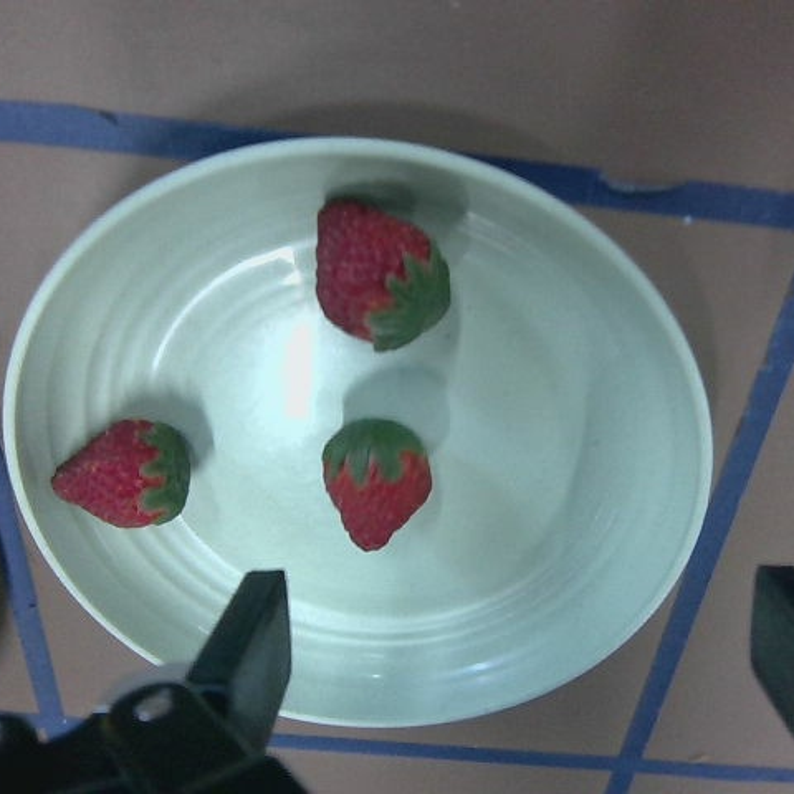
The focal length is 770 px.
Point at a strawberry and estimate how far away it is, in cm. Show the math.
Position in the image: (128, 475)
Edges: (84, 447), (185, 497)
Size in pixels = sqrt((185 - 84)^2 + (497 - 447)^2) = 113 px
Actual size: about 3.1 cm
Distance = focal length * actual size / size in pixels = 770 * 3.1 / 113 = 21.1 cm
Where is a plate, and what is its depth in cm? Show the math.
Position in the image: (554, 401)
Edges: (35, 296), (684, 561)
Size in pixels = sqrt((684 - 35)^2 + (561 - 296)^2) = 701 px
Actual size: about 19.0 cm
Distance = focal length * actual size / size in pixels = 770 * 19.0 / 701 = 20.9 cm
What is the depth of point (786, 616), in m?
0.128
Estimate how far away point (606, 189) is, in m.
0.200
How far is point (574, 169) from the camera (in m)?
0.197
